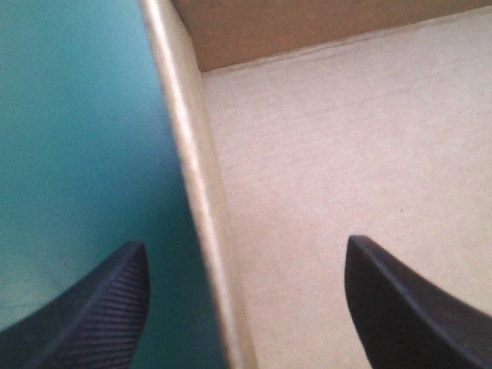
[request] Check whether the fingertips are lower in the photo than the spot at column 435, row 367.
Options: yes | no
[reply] no
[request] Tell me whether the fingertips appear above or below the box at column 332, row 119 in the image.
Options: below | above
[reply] below
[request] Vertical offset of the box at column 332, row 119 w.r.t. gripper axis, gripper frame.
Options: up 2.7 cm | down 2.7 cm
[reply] up 2.7 cm
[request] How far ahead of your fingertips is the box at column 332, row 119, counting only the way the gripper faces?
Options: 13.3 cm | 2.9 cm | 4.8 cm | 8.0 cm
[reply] 8.0 cm
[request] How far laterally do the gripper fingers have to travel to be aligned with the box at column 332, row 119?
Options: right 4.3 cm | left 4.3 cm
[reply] right 4.3 cm
